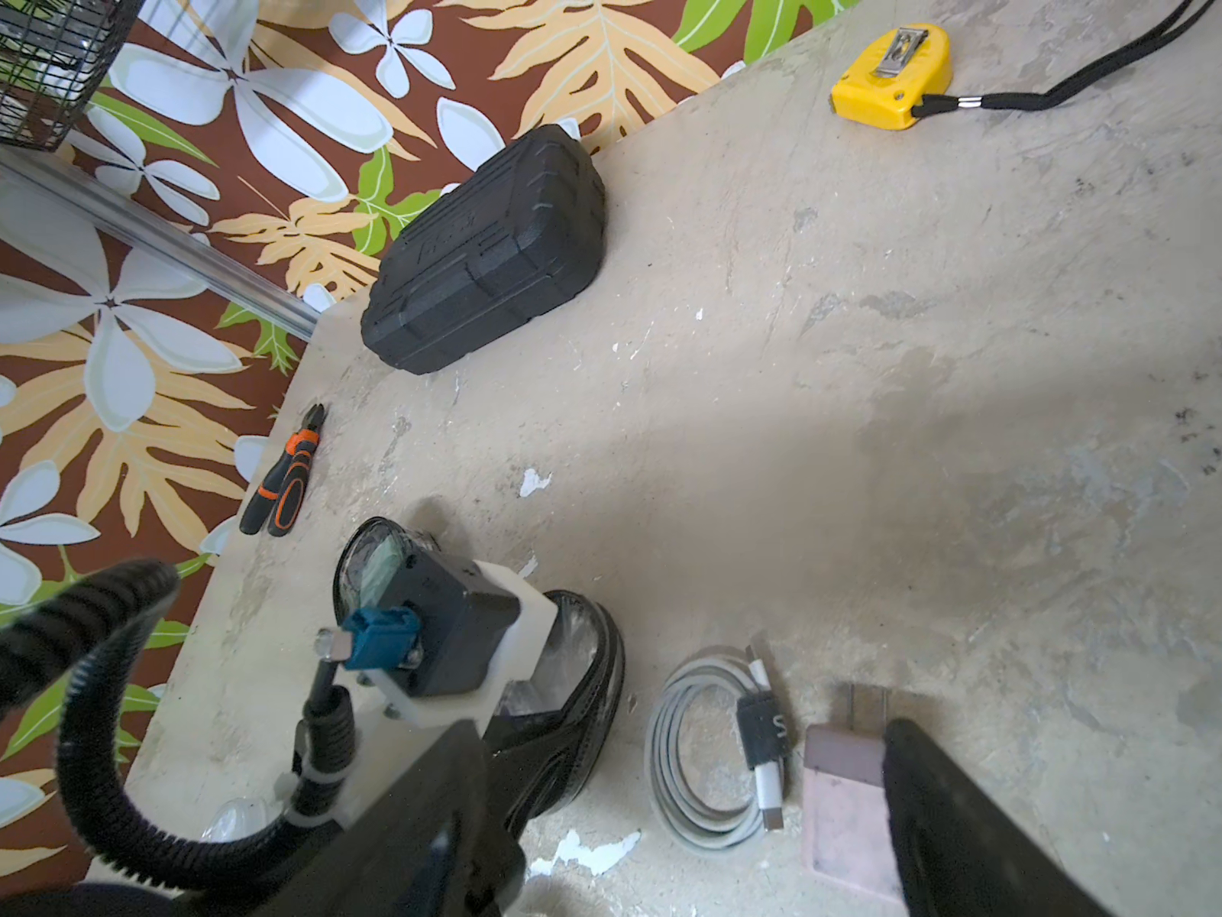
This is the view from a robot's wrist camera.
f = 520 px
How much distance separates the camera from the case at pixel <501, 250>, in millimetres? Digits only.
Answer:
388
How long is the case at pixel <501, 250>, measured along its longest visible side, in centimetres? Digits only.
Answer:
25.1
